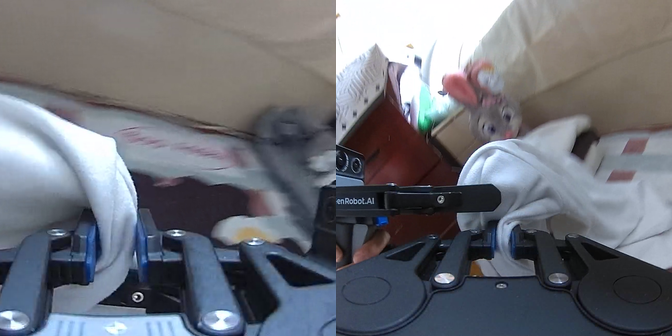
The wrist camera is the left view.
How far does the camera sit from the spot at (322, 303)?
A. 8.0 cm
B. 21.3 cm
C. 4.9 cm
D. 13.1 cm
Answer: A.
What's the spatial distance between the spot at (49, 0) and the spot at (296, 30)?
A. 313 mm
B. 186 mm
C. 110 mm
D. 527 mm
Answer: D.
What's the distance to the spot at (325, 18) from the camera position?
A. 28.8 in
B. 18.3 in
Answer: A.
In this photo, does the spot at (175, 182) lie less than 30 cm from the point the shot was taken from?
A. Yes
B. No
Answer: B.
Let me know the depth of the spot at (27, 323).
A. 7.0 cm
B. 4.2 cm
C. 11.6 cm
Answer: A.
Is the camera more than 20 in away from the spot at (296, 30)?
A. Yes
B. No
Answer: A.
